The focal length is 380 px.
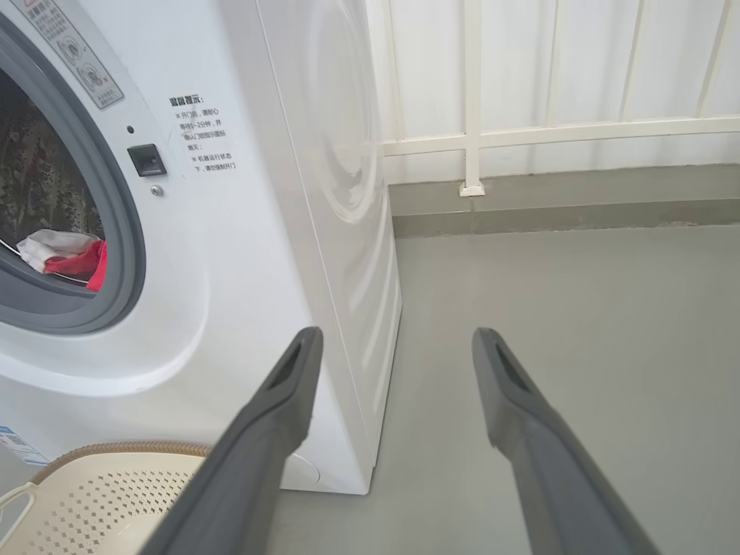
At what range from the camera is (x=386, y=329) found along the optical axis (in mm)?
663

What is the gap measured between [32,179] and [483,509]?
0.853 m

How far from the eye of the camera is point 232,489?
6.0 centimetres

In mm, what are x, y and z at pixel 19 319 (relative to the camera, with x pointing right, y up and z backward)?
(-389, -46, -418)

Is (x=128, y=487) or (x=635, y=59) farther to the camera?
(x=635, y=59)

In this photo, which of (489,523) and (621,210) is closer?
(489,523)

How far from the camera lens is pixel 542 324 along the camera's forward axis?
2.473 ft

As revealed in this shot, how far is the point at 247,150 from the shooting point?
25.0cm

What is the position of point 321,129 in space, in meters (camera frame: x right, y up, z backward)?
(-0.045, 0.136, -0.361)

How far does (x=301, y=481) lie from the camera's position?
492 mm

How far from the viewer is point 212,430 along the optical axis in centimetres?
44.5

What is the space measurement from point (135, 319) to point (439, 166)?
3.508 ft

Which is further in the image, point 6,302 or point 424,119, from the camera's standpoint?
point 424,119

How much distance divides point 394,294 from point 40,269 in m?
0.540

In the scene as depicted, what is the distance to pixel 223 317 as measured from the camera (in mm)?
335

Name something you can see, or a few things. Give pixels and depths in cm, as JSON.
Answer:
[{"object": "white railing", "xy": [586, 127], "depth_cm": 106.8}]

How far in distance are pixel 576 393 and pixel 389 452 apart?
322mm

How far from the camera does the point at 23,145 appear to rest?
631 mm
